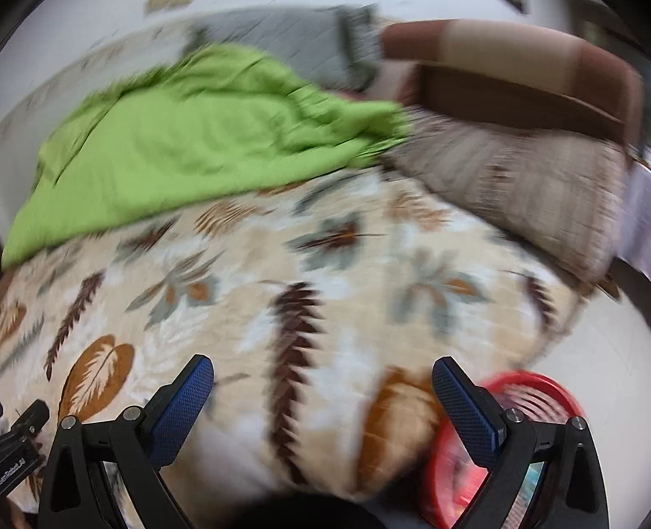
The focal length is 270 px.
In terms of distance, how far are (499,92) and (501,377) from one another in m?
0.723

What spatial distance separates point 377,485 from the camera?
169 millimetres

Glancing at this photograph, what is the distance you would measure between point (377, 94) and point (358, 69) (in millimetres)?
118

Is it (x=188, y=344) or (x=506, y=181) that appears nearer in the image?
(x=188, y=344)

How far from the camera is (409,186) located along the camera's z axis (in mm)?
548

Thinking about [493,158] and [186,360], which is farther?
[493,158]

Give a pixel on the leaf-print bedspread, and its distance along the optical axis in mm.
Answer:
(311, 259), 375 mm

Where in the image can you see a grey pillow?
(293, 40)

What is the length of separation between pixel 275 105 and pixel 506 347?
0.756 m

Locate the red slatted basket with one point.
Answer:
(539,397)

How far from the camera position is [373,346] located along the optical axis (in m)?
0.260

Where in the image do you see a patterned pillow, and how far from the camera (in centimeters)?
[526, 186], 38.9 centimeters

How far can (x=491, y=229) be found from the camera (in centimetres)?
43.4

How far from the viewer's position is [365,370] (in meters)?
0.239

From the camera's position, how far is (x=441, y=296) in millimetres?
311

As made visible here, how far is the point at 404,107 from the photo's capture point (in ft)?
2.558

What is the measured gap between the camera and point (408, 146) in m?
0.618

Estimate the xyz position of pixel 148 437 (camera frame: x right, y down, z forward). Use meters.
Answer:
(-0.054, 0.052, 0.054)

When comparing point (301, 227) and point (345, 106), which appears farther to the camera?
point (345, 106)

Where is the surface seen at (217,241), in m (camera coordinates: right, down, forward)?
(-0.180, -0.040, 0.415)

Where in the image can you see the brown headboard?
(522, 78)

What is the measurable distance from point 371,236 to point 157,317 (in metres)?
0.343
